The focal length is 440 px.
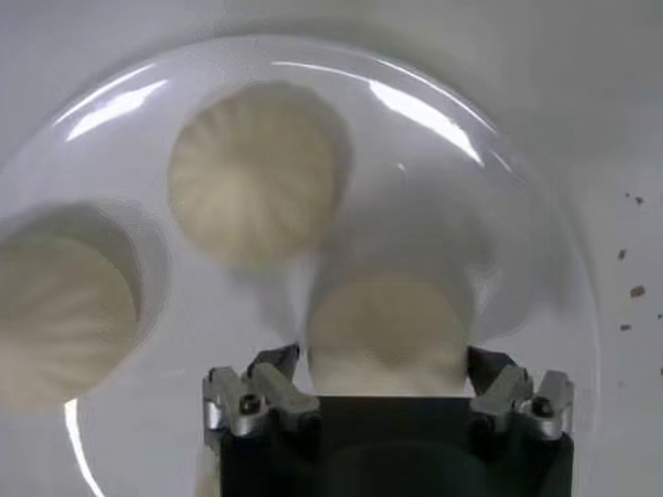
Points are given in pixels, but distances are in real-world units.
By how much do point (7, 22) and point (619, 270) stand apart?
35.8 centimetres

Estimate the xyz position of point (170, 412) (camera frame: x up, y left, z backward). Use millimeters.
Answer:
(-87, 84, -238)

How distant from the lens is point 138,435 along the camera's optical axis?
0.238 metres

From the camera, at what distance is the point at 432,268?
0.757ft

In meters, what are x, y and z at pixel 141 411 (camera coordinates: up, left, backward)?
(-0.086, 0.100, -0.238)

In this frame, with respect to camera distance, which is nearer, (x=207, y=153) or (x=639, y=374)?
(x=207, y=153)

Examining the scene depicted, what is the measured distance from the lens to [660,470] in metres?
0.228

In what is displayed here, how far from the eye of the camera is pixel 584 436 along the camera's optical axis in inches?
8.64

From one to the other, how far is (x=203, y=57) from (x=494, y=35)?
154mm

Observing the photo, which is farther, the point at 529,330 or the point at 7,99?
the point at 7,99

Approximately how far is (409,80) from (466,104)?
0.099ft

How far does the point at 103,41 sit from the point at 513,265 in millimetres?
251

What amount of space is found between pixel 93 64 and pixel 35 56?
1.24 inches

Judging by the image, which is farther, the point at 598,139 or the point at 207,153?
the point at 598,139

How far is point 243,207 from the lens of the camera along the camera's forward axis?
0.668ft

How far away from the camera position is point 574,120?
0.232 m

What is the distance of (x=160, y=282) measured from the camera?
238 millimetres

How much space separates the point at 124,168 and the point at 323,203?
104 mm

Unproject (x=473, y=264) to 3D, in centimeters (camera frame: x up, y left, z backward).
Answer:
(-0.8, -7.5, -22.8)

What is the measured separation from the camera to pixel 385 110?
0.221 meters

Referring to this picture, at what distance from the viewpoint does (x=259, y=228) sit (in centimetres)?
20.6
